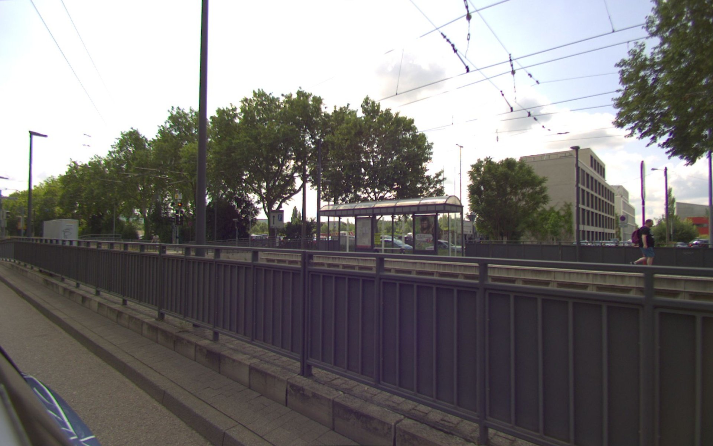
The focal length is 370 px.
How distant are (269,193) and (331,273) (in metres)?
28.3

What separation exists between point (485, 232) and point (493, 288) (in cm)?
2883

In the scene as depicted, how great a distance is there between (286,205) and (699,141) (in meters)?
39.0

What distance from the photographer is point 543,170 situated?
201 ft

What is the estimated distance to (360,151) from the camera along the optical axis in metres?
30.7

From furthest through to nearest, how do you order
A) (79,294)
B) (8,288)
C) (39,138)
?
(39,138) → (8,288) → (79,294)

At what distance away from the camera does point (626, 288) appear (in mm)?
10062

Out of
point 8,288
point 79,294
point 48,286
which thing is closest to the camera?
point 79,294

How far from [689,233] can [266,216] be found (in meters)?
60.5

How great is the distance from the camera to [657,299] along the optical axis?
970 centimetres

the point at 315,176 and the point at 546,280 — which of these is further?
the point at 315,176

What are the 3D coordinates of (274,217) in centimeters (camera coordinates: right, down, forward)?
(-841, -44, 4108)

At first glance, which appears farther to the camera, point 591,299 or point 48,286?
point 591,299

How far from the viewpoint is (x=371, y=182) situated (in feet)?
104

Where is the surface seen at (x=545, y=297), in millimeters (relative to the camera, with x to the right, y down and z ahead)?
(5586, 2114, 10657)

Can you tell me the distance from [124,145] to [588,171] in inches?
3225

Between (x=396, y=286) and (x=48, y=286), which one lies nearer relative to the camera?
(x=48, y=286)

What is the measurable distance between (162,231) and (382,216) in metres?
50.5

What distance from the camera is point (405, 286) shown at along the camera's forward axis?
13583 mm

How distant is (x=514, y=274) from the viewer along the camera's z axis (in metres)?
12.2

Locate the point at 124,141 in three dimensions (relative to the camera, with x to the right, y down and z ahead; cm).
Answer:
(-4031, -1391, 6592)

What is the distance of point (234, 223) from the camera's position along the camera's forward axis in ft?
157

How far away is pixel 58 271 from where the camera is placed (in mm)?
8643
